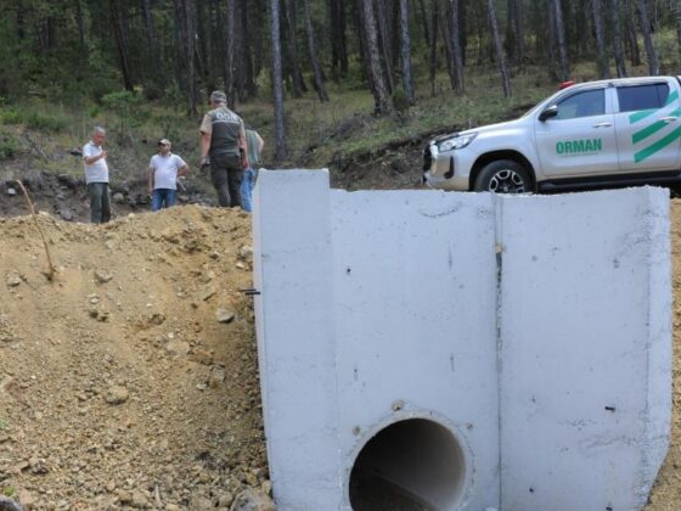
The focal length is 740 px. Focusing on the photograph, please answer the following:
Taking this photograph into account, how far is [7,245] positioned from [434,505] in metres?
4.71

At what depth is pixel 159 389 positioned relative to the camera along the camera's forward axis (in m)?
6.28

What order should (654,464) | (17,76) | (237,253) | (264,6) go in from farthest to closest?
(264,6) > (17,76) > (237,253) > (654,464)

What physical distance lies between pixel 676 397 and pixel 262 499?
147 inches

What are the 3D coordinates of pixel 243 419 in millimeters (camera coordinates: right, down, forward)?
(-803, 1361, 6153)

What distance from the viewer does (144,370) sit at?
6428mm

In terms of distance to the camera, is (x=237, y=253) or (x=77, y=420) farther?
(x=237, y=253)

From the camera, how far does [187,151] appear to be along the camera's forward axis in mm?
21872

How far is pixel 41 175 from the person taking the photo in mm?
16126

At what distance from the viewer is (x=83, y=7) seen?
30.6m

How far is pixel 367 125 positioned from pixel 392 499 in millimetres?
14192

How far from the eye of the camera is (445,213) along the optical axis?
6093 millimetres

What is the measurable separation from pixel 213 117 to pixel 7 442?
5009mm

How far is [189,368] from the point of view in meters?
6.53

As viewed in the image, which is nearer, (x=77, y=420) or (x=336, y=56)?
(x=77, y=420)

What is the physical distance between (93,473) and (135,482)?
1.04ft

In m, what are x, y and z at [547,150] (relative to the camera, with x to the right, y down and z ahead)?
(2.56, -1.30, 8.99)

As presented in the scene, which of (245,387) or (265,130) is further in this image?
(265,130)

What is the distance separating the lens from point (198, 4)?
112 ft

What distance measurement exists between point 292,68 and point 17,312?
24.0 meters

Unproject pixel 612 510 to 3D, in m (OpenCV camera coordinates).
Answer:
(2.12, 1.99, 5.67)

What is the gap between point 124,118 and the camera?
73.6 ft

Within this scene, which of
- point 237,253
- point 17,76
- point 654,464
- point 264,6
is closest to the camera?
point 654,464
